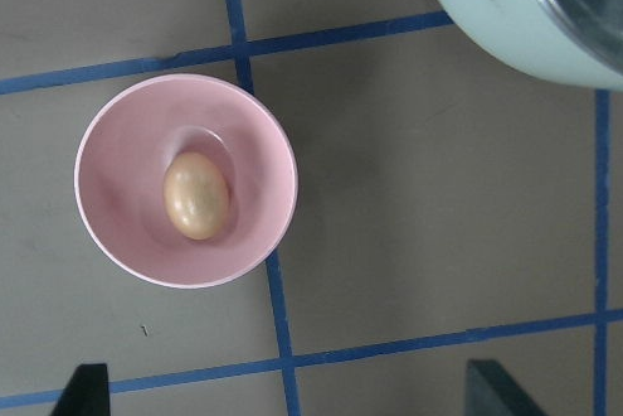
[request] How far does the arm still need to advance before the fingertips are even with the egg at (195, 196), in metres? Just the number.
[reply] 0.215
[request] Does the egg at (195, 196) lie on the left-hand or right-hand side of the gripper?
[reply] left
